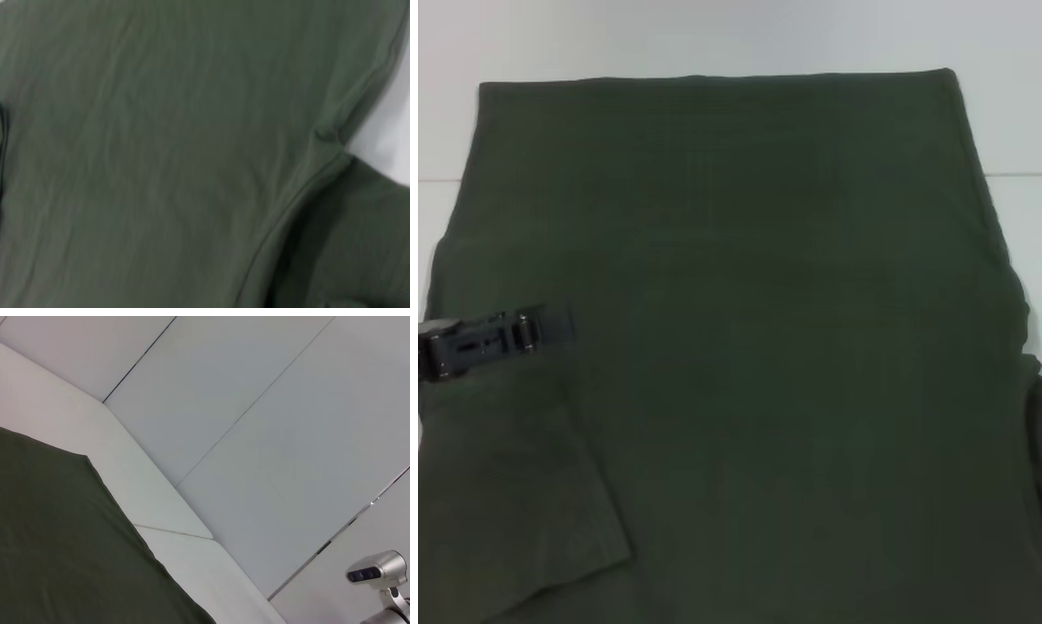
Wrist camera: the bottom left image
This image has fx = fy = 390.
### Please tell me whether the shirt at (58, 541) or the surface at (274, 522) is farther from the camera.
The surface at (274, 522).

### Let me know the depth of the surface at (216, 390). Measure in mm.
About 1080 millimetres.

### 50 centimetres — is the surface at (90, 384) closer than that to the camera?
No.

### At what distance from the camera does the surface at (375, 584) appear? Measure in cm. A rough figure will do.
About 62 centimetres.

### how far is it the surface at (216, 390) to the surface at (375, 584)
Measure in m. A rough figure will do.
About 0.65 metres.

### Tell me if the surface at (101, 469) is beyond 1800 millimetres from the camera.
No.

